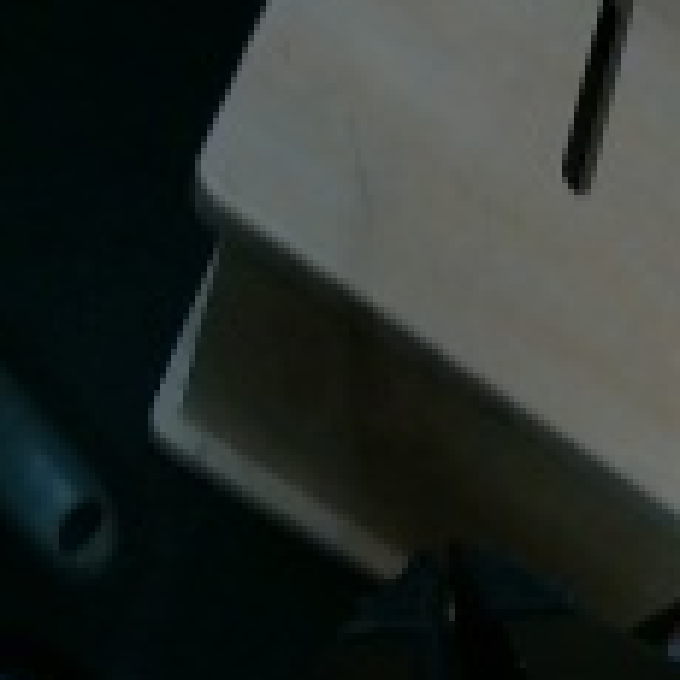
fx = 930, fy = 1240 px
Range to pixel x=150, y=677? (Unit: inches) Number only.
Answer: 10.4
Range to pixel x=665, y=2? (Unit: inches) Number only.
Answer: 10.1
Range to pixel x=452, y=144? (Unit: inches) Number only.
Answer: 8.7
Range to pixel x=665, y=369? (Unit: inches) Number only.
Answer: 8.6
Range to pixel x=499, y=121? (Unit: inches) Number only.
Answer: 8.9
